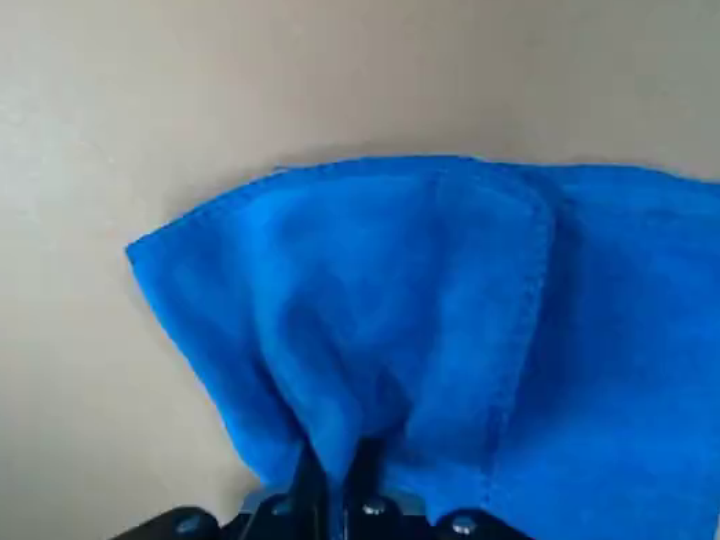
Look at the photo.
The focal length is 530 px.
**Question:** Along the viewing direction, how far away is the point at x=233, y=87?
**Answer:** 158 mm.

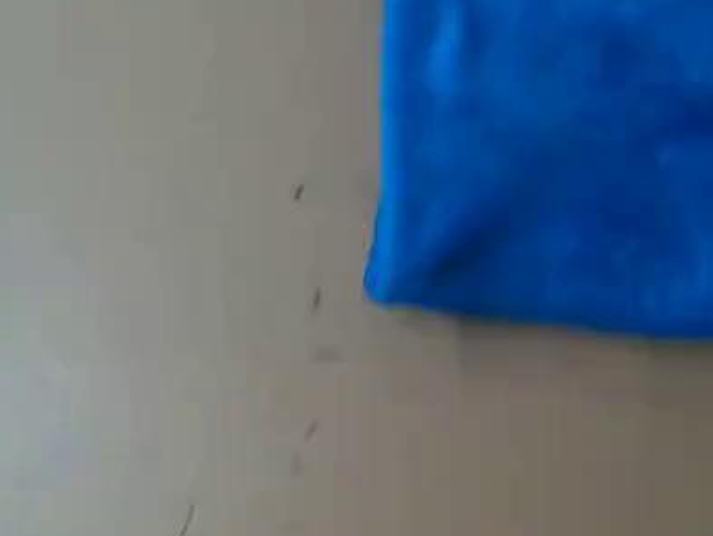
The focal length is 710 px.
**Question:** Along the viewing direction, how far away is the point at x=526, y=427?
**Answer:** 243 mm.

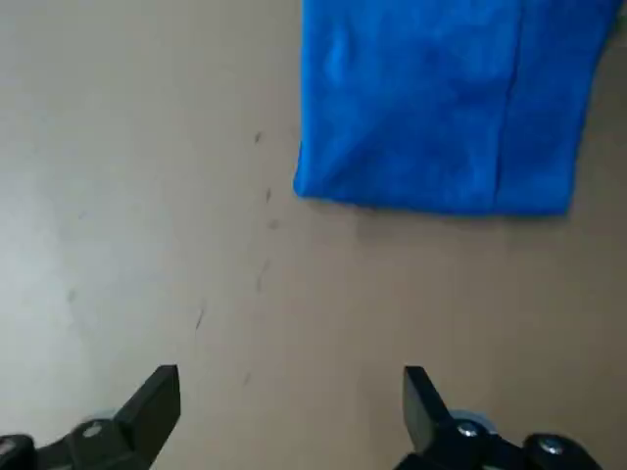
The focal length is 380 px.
**Question:** Along the viewing direction, how far away is the point at x=16, y=171?
**Answer:** 229 mm.

